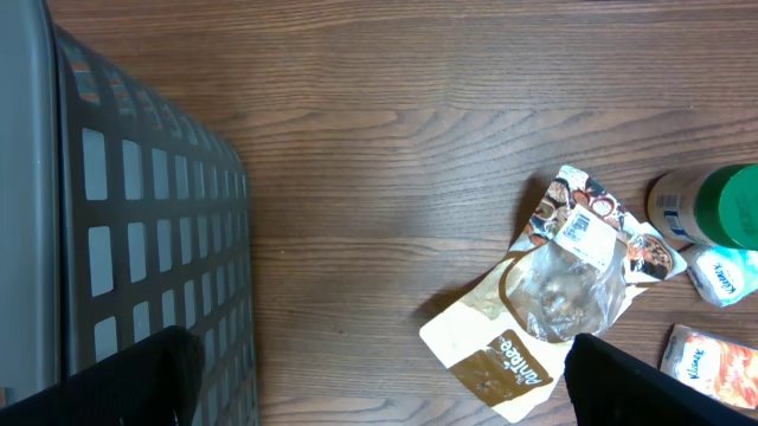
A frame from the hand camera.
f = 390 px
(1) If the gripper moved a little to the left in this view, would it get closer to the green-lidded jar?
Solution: no
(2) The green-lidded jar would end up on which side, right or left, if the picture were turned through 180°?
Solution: left
